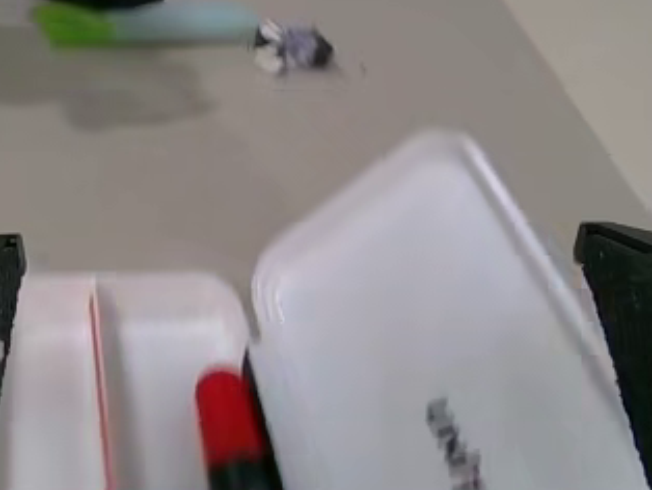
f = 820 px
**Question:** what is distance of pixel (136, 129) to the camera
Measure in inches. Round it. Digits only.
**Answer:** 14

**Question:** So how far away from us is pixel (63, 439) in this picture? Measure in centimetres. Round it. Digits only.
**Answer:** 24

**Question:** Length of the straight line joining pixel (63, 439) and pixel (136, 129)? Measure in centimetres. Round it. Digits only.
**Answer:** 16

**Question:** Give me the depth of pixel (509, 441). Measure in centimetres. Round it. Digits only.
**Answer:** 21

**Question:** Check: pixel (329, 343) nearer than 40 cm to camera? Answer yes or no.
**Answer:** Yes.

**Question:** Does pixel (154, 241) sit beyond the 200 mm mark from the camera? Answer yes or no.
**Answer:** Yes.

